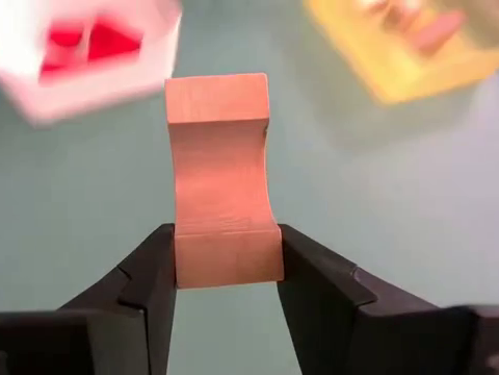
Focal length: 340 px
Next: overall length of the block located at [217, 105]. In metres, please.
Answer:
0.06
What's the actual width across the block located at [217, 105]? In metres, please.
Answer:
0.03
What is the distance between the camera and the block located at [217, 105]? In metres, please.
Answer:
0.10
